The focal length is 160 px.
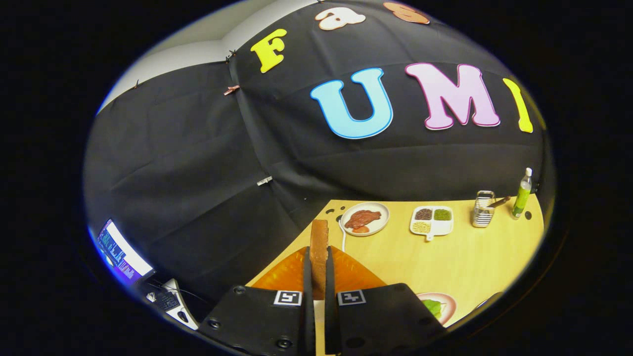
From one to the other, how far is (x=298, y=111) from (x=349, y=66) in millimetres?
345

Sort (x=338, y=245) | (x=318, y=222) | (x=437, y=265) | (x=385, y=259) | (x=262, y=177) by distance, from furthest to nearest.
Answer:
(x=262, y=177), (x=338, y=245), (x=385, y=259), (x=437, y=265), (x=318, y=222)

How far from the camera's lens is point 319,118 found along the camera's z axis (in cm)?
66.0

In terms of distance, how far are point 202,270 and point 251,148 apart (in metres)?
0.85

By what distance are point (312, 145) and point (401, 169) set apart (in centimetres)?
42.3

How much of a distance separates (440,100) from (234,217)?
3.585 ft

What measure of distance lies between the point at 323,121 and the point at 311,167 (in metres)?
0.29

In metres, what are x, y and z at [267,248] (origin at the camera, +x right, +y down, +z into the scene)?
(-0.318, 0.443, 0.865)

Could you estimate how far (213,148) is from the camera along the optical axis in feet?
2.33

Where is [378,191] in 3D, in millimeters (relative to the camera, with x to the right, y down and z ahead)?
(263, 38, 712)

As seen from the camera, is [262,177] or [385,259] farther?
[262,177]

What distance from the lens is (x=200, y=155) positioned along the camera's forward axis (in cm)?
65.6

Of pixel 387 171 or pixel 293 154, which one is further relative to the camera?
pixel 293 154

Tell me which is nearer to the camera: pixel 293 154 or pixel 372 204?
pixel 372 204

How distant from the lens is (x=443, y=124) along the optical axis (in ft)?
1.33

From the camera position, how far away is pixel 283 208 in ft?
3.25

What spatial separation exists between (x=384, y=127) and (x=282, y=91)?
1.731 ft

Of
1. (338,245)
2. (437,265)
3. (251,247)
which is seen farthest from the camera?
(251,247)

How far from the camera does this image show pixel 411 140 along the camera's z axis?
512 millimetres

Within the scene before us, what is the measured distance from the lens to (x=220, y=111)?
740 mm

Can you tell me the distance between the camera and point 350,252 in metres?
0.47

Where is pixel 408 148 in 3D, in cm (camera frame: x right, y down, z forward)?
(33.1, -15.5, 53.4)

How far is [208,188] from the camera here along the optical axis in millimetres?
680
